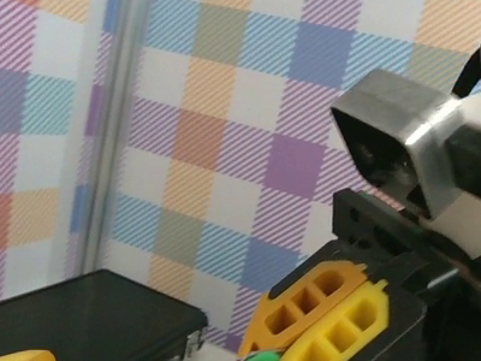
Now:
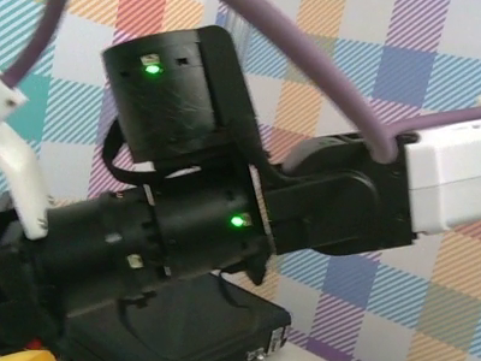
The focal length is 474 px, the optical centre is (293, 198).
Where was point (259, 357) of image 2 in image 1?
out of view
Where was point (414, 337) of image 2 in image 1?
hidden
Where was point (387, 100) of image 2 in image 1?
[305, 81]
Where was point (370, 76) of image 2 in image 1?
[286, 54]
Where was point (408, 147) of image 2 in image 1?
moved
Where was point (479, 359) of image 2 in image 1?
hidden
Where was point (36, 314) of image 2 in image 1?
moved
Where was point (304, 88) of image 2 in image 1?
[215, 66]
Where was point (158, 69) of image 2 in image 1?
moved
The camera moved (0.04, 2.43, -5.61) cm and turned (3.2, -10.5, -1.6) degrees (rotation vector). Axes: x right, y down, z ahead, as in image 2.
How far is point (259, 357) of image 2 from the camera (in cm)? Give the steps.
Same point in image 1: out of view, so can't triangulate
Depth by eye ~ 67.1 cm
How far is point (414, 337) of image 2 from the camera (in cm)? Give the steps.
Same point in image 1: hidden, so can't triangulate
Depth by eye ~ 77.5 cm
